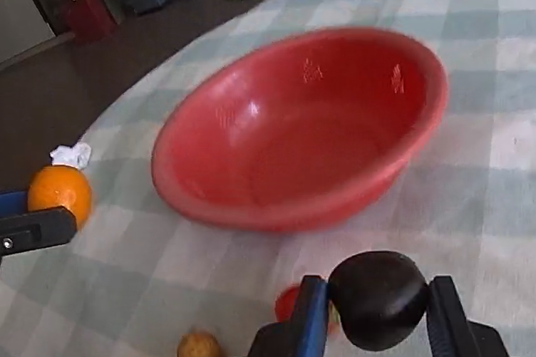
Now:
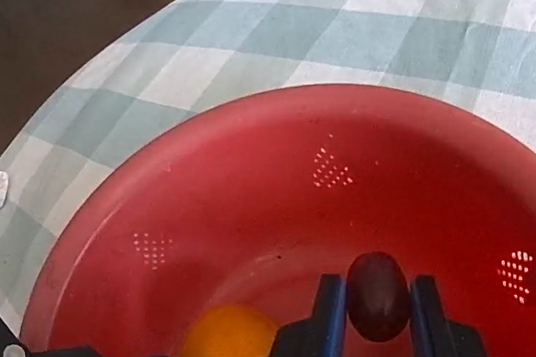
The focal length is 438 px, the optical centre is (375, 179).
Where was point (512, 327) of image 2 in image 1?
[401, 103]
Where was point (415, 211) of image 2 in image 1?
[352, 77]
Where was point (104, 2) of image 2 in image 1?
[85, 93]
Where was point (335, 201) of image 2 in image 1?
[315, 86]
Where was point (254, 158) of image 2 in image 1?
[274, 69]
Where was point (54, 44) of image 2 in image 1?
[43, 134]
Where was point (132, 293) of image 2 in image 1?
[213, 137]
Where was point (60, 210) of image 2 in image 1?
[141, 148]
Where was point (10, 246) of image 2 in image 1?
[99, 179]
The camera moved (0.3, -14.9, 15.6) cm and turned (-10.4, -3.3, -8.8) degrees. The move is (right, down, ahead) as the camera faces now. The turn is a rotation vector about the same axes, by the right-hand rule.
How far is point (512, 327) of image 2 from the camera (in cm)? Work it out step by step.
In image 1: (401, 103)
Lens distortion: too large to triangulate
Estimated depth ≈ 13.1 cm
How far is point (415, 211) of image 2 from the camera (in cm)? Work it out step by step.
In image 1: (352, 77)
Lens distortion: small
Without the rotation = (352, 77) rotated by (10.4, 3.3, 8.8) degrees = (400, -12)
Shift in y = -12 − 211 = -223 px
Pixels from centre = -12 − 179 = -191 px
Depth = (focal length × move down − pixels from centre × move ahead) / shift = (438 × (-14.9) − (-191) × 15.6) / (-223) = (-6526.2 − (-2979.6)) / (-223) = -3546.6 / (-223) = 15.9 cm
